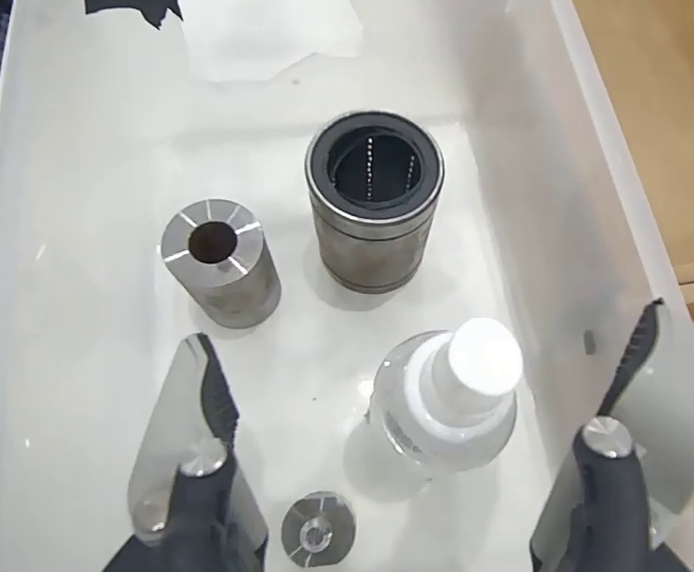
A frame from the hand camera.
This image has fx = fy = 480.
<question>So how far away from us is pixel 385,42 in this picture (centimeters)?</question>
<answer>22.7</answer>
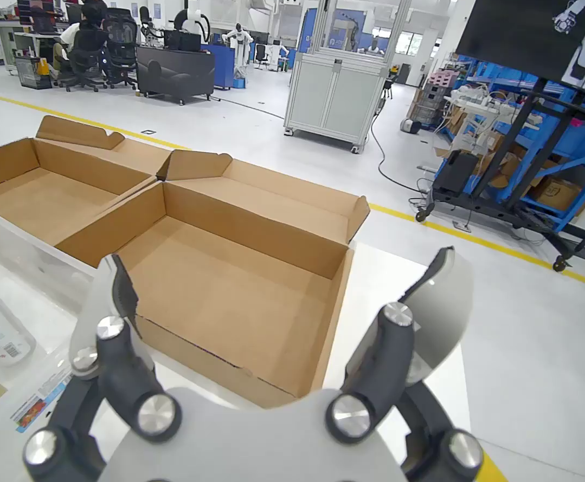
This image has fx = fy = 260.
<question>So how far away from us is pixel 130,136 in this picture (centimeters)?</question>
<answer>226.6</answer>
